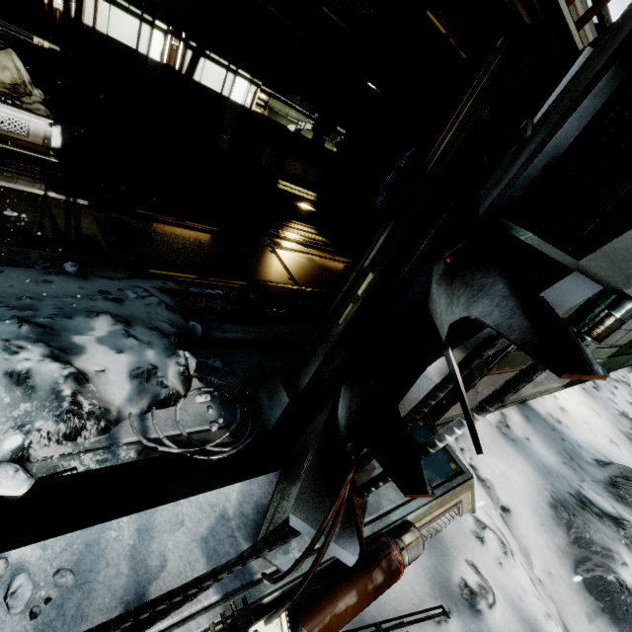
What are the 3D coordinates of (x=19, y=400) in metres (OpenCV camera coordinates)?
(-1.60, 0.45, 1.70)

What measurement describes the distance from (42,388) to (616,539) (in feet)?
18.9

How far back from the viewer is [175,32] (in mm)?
6422

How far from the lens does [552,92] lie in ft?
4.12

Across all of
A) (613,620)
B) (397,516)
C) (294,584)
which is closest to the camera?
(294,584)

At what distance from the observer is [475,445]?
35.6 inches

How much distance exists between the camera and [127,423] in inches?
80.5

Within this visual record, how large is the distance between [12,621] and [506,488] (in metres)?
4.39

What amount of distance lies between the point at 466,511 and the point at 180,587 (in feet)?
9.04

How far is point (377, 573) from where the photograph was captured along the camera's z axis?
200 centimetres

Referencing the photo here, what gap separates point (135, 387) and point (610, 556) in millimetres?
5110

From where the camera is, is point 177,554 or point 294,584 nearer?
point 177,554

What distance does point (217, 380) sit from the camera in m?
2.62

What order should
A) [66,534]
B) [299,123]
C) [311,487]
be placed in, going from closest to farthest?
[311,487] < [66,534] < [299,123]

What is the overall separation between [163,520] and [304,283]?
4594mm

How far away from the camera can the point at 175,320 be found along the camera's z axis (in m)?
3.41

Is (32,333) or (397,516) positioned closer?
(32,333)

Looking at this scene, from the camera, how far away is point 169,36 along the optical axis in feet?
21.1

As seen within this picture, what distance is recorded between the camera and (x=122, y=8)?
239 inches

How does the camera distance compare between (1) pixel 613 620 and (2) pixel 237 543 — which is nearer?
(2) pixel 237 543

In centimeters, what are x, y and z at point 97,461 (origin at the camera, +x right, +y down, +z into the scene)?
(-125, 83, 180)

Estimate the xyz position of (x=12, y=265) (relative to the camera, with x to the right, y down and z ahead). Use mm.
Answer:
(-2992, -501, 3113)

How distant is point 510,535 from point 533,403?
3305 mm
